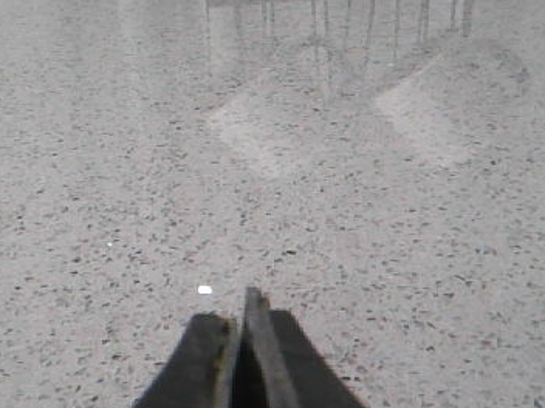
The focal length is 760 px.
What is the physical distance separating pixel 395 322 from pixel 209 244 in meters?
0.07

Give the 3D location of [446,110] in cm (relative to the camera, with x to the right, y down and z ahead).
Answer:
(8.0, -4.3, 35.7)

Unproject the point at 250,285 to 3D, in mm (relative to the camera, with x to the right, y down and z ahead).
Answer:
(-7, 26, 242)

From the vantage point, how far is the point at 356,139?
331mm

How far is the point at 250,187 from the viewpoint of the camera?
297 mm

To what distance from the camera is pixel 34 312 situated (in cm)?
23.1

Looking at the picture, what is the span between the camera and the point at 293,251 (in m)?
0.26

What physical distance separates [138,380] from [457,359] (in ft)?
0.28

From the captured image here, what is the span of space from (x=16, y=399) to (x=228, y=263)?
0.08m

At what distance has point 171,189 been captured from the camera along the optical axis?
0.30 metres

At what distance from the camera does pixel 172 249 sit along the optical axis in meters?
0.26

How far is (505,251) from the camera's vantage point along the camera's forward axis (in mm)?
256

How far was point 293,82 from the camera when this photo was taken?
39.2 centimetres

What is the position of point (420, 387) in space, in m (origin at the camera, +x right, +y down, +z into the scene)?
(0.038, 0.048, 0.202)

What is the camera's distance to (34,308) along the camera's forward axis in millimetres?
233

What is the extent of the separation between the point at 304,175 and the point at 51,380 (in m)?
0.14

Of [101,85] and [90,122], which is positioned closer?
[90,122]

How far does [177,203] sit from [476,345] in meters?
0.12

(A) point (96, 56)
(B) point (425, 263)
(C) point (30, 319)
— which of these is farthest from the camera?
(A) point (96, 56)

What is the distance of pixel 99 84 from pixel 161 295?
19.4 centimetres

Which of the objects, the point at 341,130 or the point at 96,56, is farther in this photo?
the point at 96,56

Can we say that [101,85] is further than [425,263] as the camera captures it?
Yes

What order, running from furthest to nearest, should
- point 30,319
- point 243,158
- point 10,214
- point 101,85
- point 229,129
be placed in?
point 101,85
point 229,129
point 243,158
point 10,214
point 30,319
